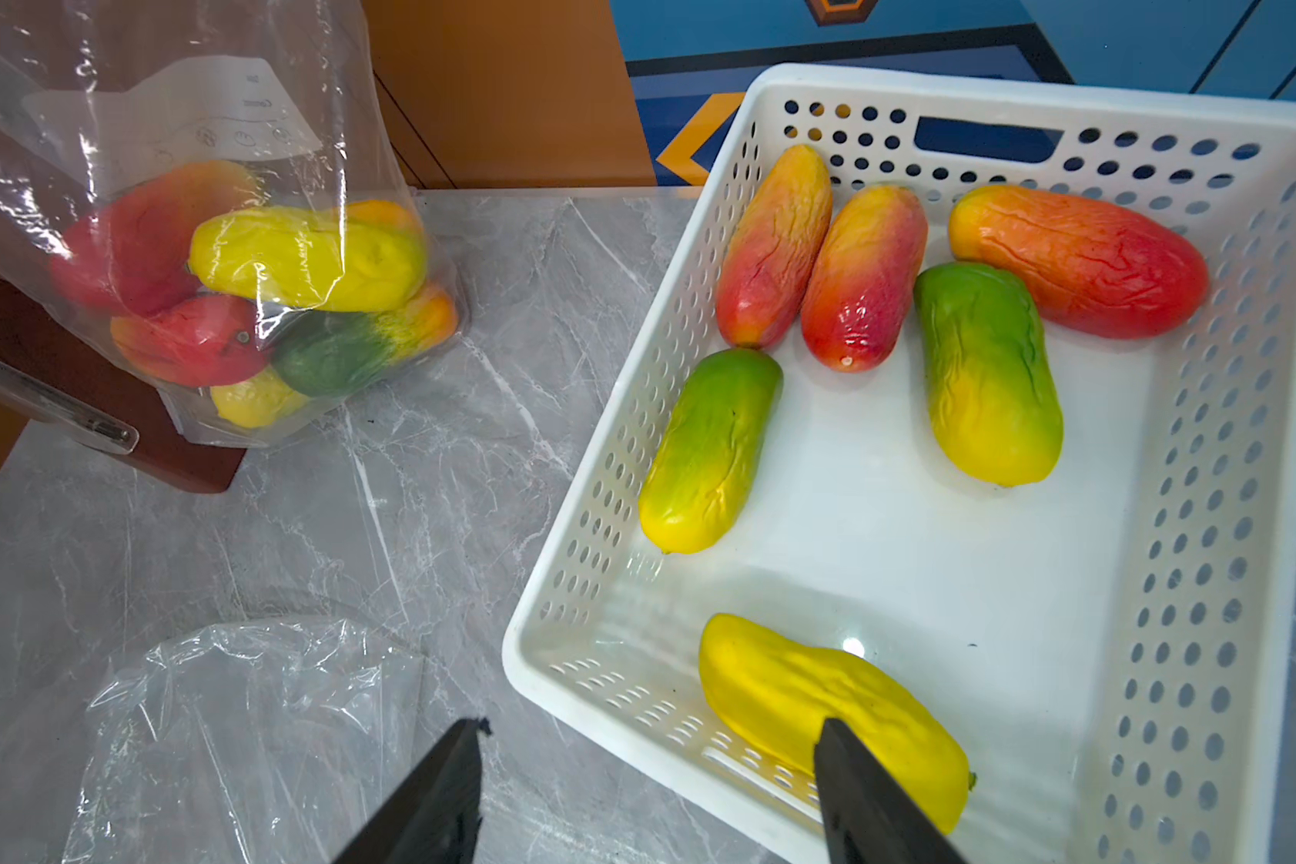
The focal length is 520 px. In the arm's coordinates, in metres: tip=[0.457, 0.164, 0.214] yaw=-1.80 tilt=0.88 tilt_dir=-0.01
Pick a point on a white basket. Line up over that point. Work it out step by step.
White basket: at (1077, 607)
Spot straight below the gripper: (736, 708)
Error right in the image ≈ 0.161 m
Error up in the image ≈ 0.043 m
Image right, in the arm's axes = (cos(yaw), sin(yaw)) = (cos(-1.80), sin(-1.80)) = (-0.227, -0.974)
Image up, in the arm's axes = (-sin(yaw), cos(yaw)) = (0.974, -0.227)
Move = error right × image right + error up × image up = 0.161 × (-0.227, -0.974) + 0.043 × (0.974, -0.227) = (0.005, -0.167) m
Target = tip + move = (0.457, 0.164) + (0.005, -0.167) = (0.462, -0.003) m
Distance to move = √(0.005² + (-0.167)²) = 0.167 m
Lined up already (within 0.02 m)? 0.167 ≥ 0.02, so no
